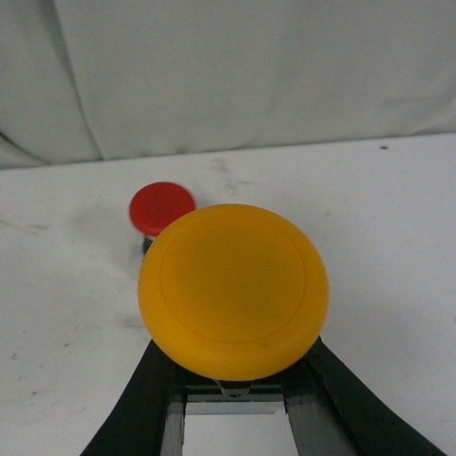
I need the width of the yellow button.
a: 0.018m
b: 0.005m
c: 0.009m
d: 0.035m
d

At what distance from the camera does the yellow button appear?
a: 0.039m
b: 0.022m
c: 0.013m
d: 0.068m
d

